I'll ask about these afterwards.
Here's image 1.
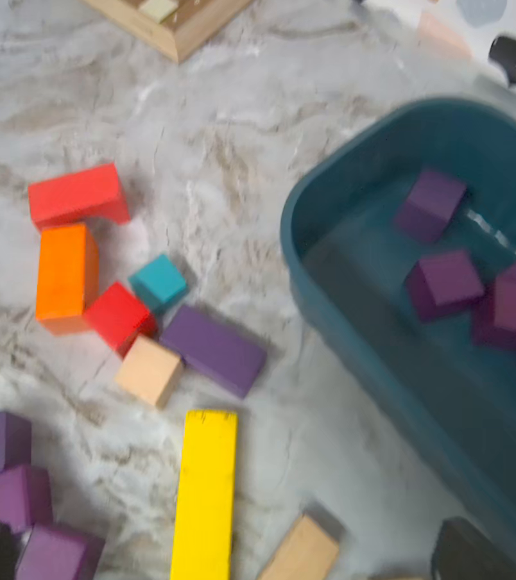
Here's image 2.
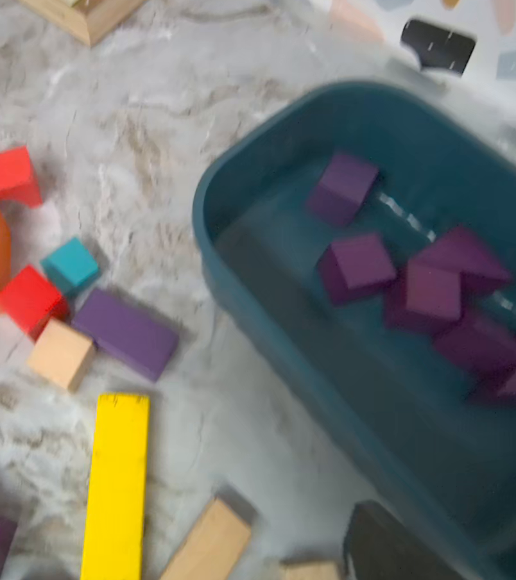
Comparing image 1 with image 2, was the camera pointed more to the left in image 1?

Yes.

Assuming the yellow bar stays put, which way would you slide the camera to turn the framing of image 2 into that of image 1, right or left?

Left.

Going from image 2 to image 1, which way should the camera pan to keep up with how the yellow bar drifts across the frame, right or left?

Right.

